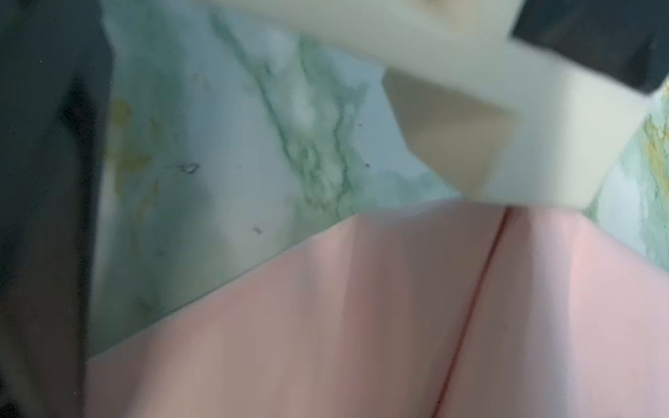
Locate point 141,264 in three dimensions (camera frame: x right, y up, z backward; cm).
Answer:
(-3.9, -1.1, -12.7)

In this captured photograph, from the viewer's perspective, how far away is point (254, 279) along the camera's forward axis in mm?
136

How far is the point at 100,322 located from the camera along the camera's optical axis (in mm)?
125

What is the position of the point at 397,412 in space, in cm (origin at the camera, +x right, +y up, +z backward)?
(1.3, -3.8, -10.1)

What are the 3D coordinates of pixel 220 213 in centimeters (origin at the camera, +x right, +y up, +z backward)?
(-2.5, 0.0, -13.4)

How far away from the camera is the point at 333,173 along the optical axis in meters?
0.146

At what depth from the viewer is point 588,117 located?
5.5cm

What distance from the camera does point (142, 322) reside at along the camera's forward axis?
0.128 m

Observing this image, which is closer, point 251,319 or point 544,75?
point 544,75

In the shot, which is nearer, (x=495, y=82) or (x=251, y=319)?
(x=495, y=82)

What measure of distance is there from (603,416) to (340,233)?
0.271 feet

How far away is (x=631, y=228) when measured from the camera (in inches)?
8.06

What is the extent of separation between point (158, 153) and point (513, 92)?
0.096m

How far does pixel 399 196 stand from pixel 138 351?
0.073 meters

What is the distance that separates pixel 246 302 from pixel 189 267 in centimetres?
1.5

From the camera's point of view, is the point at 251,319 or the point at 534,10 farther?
the point at 251,319

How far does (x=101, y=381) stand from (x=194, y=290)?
0.074ft

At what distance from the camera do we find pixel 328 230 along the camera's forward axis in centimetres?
14.4

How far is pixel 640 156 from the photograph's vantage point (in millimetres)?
210

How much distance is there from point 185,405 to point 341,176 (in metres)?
0.062

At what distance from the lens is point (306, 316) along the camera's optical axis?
0.448 ft
